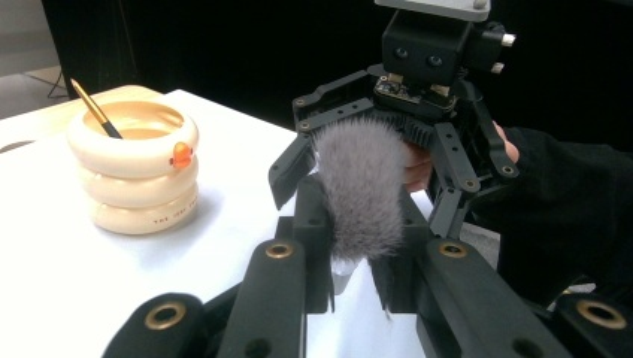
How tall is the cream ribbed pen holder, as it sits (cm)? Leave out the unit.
9.8
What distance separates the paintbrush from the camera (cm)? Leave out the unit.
27.0
